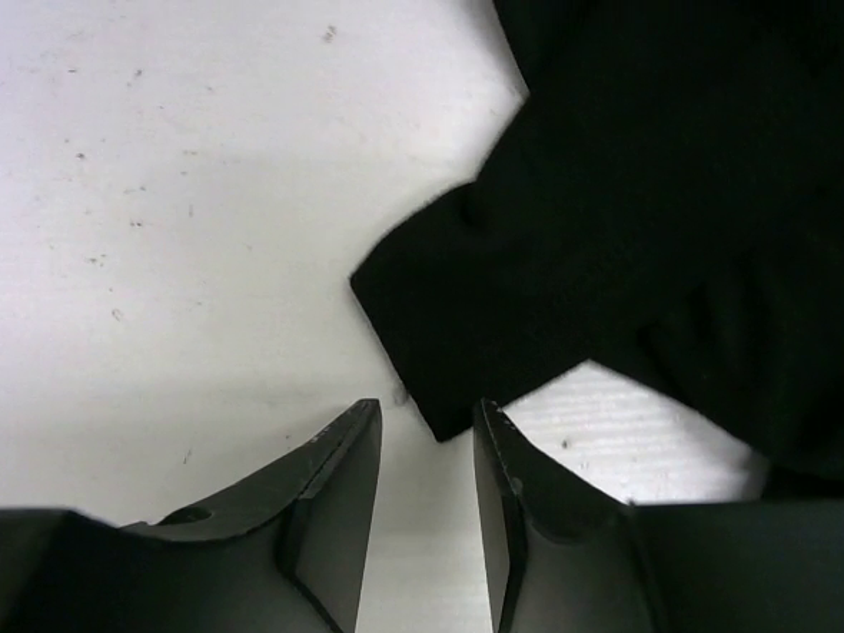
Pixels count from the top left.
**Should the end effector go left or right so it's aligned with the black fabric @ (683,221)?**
Right

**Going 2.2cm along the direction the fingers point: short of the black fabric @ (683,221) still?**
Yes

